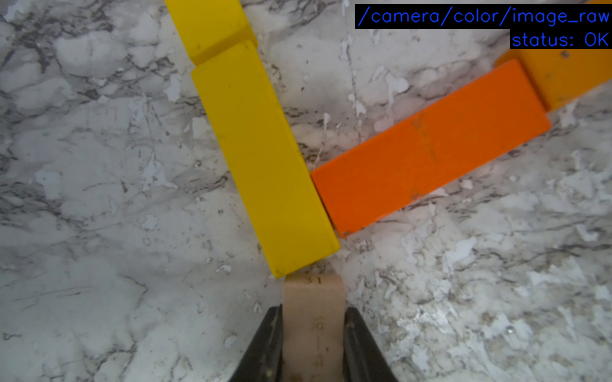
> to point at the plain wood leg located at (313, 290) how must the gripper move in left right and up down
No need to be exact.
To line the gripper up with the plain wood leg located at (313, 290), it should move 2 millimetres right and 17 millimetres up.
